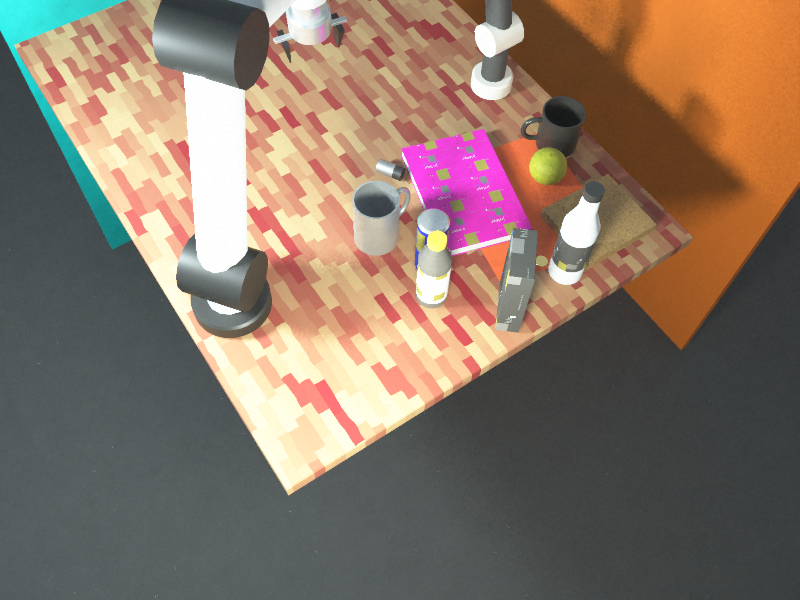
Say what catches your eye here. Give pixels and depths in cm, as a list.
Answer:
- bottle (577,237): 131.2 cm

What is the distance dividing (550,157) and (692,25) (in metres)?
0.44

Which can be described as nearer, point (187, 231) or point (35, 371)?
point (187, 231)

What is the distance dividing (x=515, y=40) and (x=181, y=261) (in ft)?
2.46

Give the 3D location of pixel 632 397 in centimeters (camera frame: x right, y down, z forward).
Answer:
(60.7, 25.4, 214.7)

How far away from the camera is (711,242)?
189.8 centimetres

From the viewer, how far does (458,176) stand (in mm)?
1521

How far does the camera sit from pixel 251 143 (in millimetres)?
1577

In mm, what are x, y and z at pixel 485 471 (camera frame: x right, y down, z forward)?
(212, 425, 2039)

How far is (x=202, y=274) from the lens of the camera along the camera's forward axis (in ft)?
4.14

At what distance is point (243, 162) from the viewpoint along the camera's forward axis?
1.15m

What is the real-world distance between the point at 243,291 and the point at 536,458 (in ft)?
3.50

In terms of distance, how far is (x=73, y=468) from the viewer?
202.1cm

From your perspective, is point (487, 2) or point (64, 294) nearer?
point (487, 2)

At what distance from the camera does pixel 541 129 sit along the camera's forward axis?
5.065 ft

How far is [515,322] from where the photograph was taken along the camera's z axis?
4.442 feet

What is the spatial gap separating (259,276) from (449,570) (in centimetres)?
96.2
